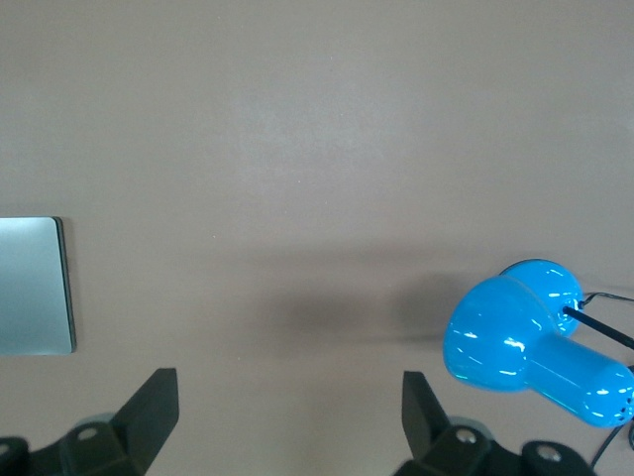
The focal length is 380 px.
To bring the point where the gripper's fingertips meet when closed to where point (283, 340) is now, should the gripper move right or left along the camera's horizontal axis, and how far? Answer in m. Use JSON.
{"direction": "left", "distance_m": 0.044}

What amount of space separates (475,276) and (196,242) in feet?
1.362

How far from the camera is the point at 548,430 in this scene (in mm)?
601

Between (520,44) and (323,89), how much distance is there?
276 mm

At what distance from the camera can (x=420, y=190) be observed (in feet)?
1.806

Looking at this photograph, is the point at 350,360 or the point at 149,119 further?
the point at 350,360

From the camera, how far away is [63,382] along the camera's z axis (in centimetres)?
60.0

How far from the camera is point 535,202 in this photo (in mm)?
551

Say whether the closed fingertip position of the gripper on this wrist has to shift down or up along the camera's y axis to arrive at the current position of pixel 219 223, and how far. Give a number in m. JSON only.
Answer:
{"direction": "up", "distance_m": 0.083}

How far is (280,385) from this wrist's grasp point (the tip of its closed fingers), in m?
0.465

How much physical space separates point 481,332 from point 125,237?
49.6 centimetres

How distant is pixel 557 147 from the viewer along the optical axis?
0.539 m

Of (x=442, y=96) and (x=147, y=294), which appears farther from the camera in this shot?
(x=147, y=294)

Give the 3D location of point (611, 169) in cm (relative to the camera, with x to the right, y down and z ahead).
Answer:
(41.8, -10.1, 54.2)

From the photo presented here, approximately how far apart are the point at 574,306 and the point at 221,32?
2.090 ft

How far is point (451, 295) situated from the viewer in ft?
1.877

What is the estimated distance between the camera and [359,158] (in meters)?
0.545

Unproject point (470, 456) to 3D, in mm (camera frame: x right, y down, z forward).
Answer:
(38, 54, 95)

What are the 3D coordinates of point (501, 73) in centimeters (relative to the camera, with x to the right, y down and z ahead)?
(25.2, -22.9, 52.6)

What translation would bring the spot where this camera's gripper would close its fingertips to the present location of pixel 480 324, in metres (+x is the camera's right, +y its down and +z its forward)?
(0.157, 0.017, 0.181)

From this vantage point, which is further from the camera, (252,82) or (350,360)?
(350,360)

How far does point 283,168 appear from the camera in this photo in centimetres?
54.8

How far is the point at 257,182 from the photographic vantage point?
0.551 meters

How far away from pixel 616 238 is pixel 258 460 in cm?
64.6

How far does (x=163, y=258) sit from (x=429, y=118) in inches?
17.11
